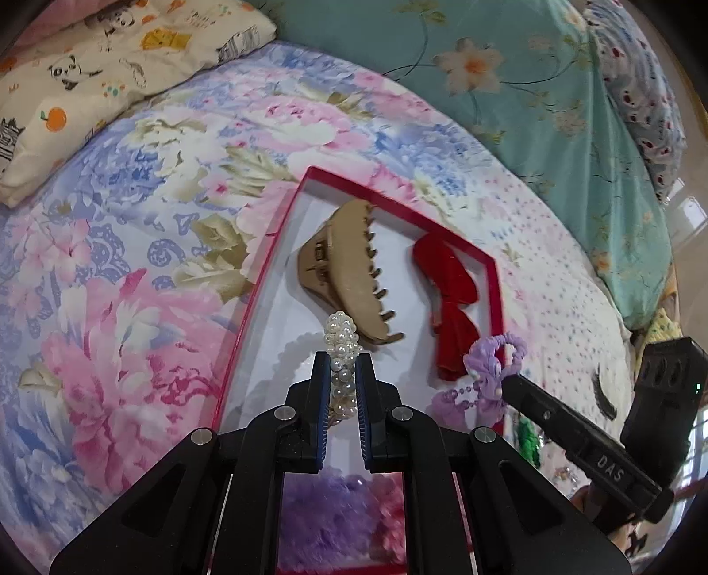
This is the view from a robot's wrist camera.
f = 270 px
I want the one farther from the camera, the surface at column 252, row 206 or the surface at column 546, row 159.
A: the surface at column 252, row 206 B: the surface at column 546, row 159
B
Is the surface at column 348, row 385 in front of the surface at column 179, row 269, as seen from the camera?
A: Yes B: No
A
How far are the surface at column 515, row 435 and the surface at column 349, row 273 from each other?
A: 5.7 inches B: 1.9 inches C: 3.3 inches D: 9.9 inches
D
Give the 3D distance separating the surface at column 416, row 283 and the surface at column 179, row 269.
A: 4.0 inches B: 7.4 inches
B
